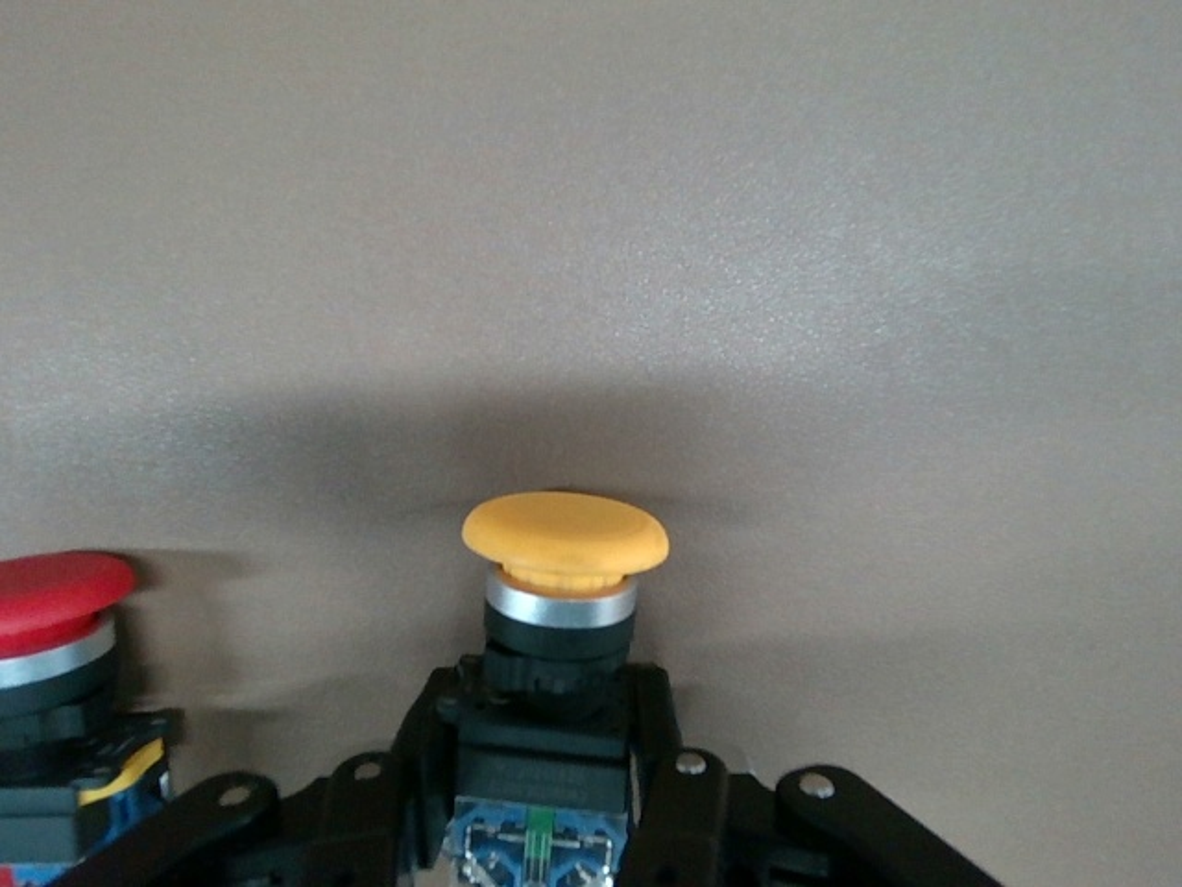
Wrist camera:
Question: To push the yellow button seen at (564, 544) away from the red button seen at (50, 592), which side of the yellow button seen at (564, 544) does my hand go on, right or left, from the camera's view?
Answer: Left

Question: Suppose the lens faces north horizontally: is the red button seen at (50, 592) more to the west or east of the image centre?
Answer: West

